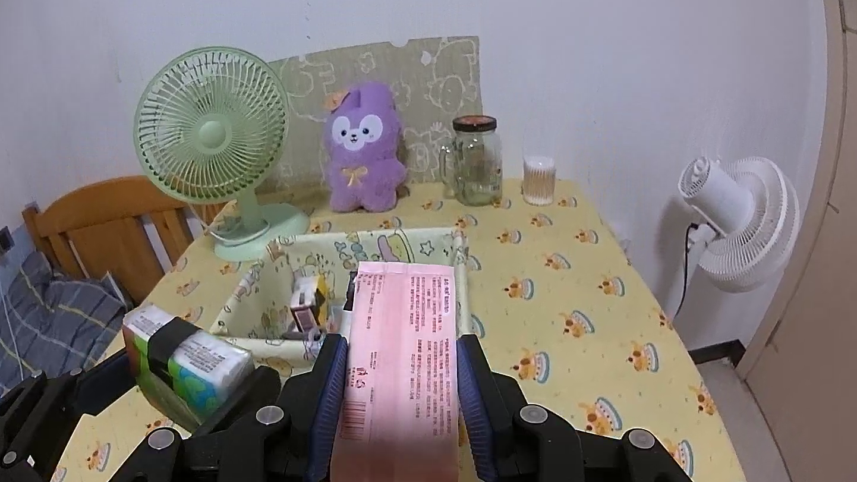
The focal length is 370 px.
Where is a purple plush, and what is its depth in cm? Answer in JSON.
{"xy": [362, 131], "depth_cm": 58.6}
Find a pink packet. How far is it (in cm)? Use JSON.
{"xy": [395, 444], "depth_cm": 9.9}
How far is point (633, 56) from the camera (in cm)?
53.1
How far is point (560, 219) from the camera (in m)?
0.54
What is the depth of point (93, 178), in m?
0.74
